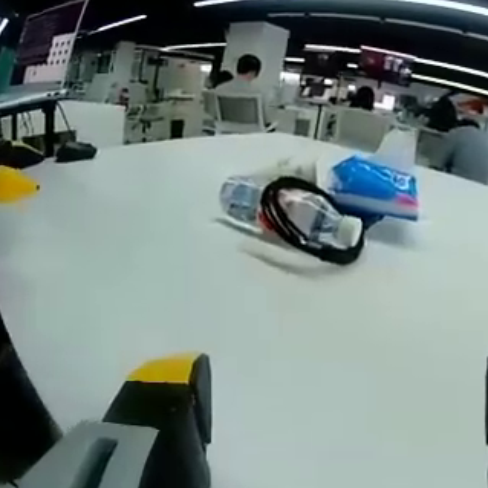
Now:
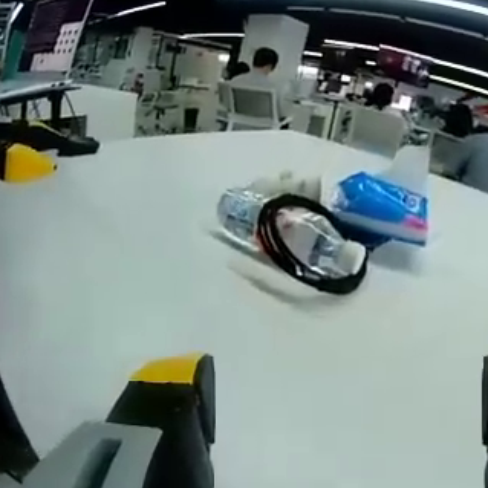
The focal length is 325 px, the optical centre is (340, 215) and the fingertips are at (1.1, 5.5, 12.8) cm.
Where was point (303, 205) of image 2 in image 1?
[301, 187]
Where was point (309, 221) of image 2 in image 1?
[308, 199]
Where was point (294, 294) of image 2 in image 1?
[298, 265]
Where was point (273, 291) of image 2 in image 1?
[277, 264]
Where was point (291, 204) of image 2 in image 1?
[290, 186]
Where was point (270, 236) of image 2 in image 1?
[274, 213]
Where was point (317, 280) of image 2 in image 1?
[319, 249]
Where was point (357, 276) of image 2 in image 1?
[355, 248]
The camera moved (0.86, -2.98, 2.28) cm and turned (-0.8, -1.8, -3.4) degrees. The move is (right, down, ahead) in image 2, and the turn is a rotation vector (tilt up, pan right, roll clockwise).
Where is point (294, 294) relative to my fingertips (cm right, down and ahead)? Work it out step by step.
Same point in image 1: (298, 265)
Lens distortion: small
Corrected for the turn = (298, 265) rotated by (0.8, 1.8, 3.4) degrees = (306, 258)
Disparity in y = 258 − 294 = -36 px
Pixels from centre = 258 − 215 = 43 px
Depth = (focal length × move down − pixels from centre × move ahead) ÷ disparity = (325 × (-2.98) − 43 × 2.28) ÷ (-36) = (-968.5 − 98.04) ÷ (-36) = -1066.54 ÷ (-36) = 29.6 cm
Right of the camera ≈ -4.3 cm
Down from the camera ≈ 7.4 cm
From the fingertips = (right, down, depth) − fingertips = (-4.3, 7.4, 29.6) − (1.1, 5.5, 12.8) = (-5.4, 1.9, 16.8) cm
Between the fingers? no
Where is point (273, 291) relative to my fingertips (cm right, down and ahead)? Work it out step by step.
Same point in image 1: (277, 264)
Lens distortion: small
Corrected for the turn = (277, 264) rotated by (0.8, 1.8, 3.4) degrees = (285, 256)
Disparity in y = 256 − 291 = -35 px
Pixels from centre = 256 − 215 = 41 px
Depth = (focal length × move down − pixels from centre × move ahead) ÷ disparity = (325 × (-2.98) − 41 × 2.28) ÷ (-35) = (-968.5 − 93.48) ÷ (-35) = -1061.98 ÷ (-35) = 30.3 cm
Right of the camera ≈ -6.5 cm
Down from the camera ≈ 7.3 cm
From the fingertips = (right, down, depth) − fingertips = (-6.5, 7.3, 30.3) − (1.1, 5.5, 12.8) = (-7.6, 1.8, 17.5) cm
Between the fingers? no
